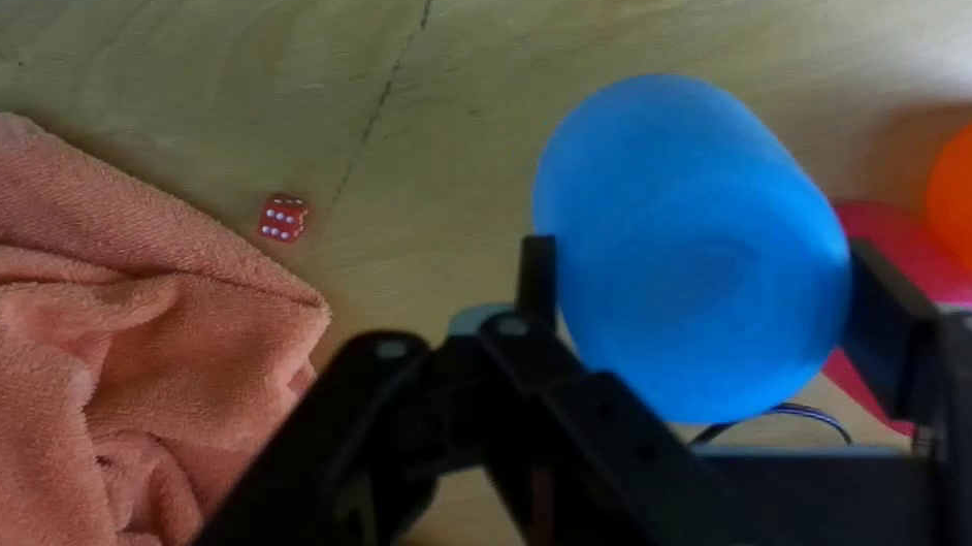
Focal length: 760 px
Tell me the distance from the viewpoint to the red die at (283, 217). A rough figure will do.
31 centimetres

